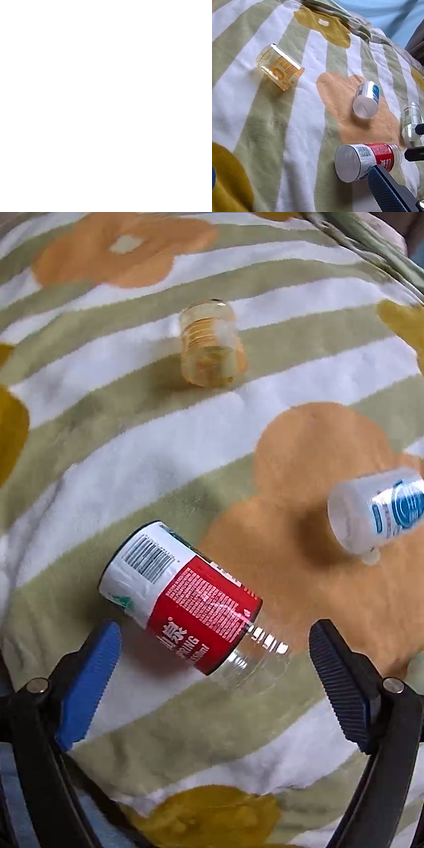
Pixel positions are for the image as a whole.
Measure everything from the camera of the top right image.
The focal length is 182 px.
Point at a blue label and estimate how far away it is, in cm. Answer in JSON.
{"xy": [376, 93], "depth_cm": 39.1}
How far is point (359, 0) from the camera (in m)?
1.004
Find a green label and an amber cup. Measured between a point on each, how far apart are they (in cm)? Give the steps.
Green label: pixel (410, 120), depth ~ 40.6 cm
Amber cup: pixel (280, 70), depth ~ 32.1 cm
Gap in the image plane ~ 34.5 cm
Depth gap = 40.6 - 32.1 = 8.5 cm
Total distance = sqrt(gap in the image plane**2 + depth gap**2) = sqrt(34.5**2 + 8.5**2) = 35.5 cm
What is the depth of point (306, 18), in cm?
59.9
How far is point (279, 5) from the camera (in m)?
0.570
